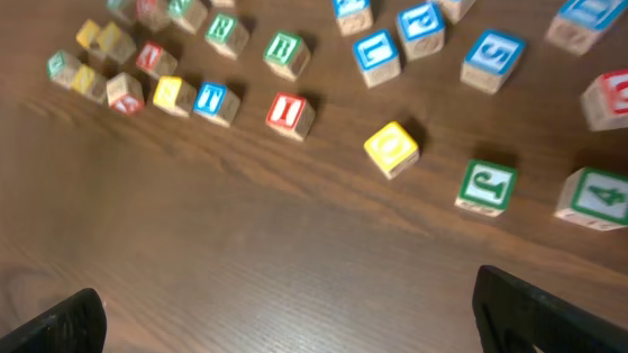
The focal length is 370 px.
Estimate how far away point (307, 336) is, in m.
0.30
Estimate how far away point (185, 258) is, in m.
0.36
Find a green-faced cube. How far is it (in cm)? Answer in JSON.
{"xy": [488, 183], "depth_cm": 24.8}
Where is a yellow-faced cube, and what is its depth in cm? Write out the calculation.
Pixel: (390, 146)
Edges: (379, 132), (406, 166)
Apparent size = sqrt((406 - 379)**2 + (166 - 132)**2) = 43 px
Real size ~ 3.4 cm
Distance = focal length * real size / apparent size = 370 * 3.4 / 43 = 29.3 cm
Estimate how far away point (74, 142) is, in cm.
46.8
